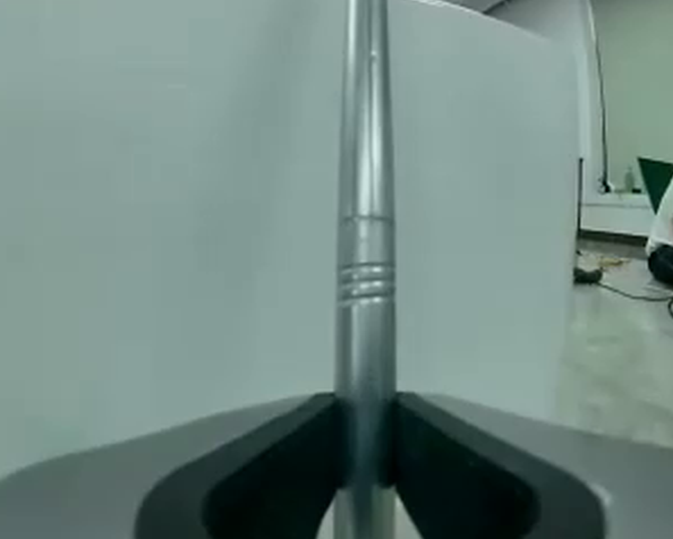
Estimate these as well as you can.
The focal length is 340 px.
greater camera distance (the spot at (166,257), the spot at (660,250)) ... spot at (660,250)
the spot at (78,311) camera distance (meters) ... 0.196
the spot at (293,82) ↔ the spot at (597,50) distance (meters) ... 3.452
